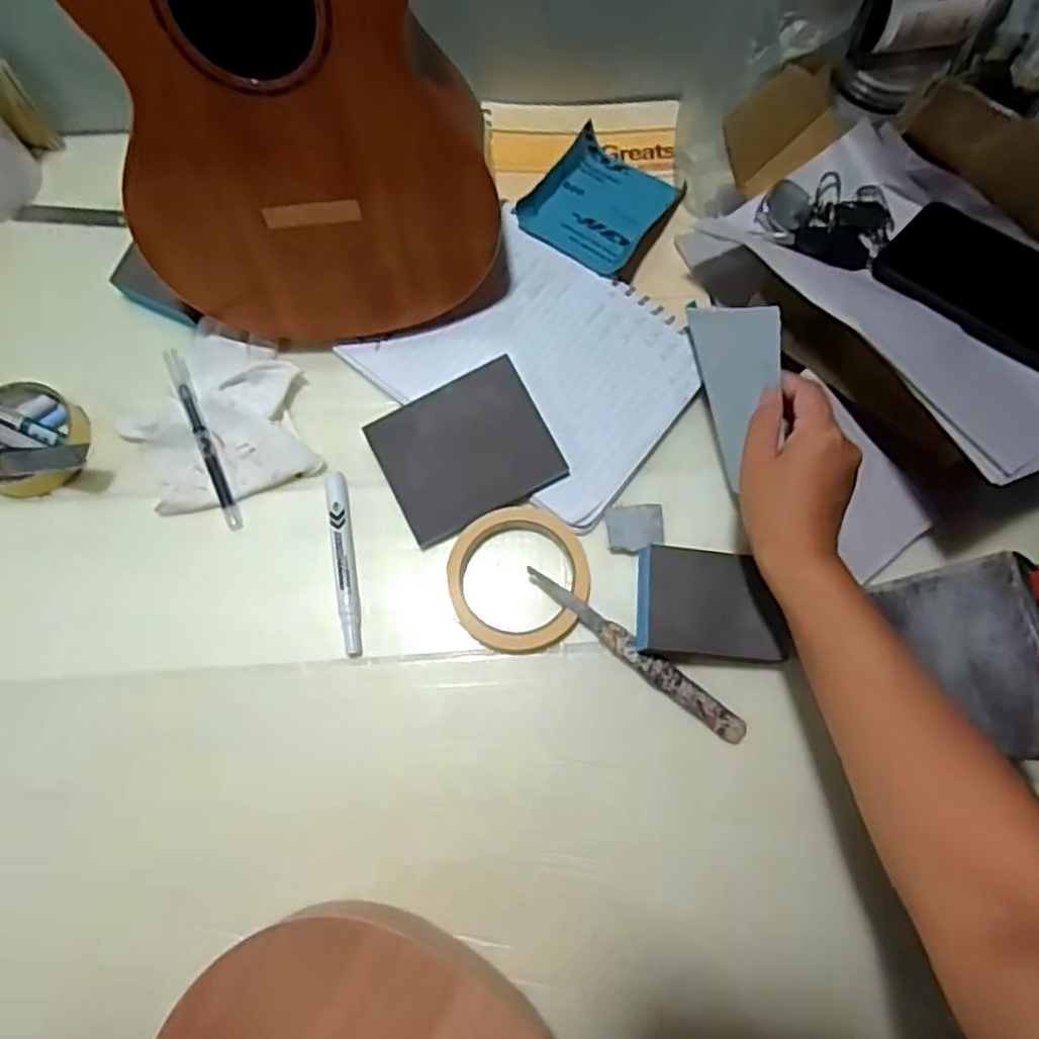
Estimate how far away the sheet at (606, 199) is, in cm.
55.5
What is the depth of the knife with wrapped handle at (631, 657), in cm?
47.3
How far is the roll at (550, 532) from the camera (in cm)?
48.6
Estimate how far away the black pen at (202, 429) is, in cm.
50.4
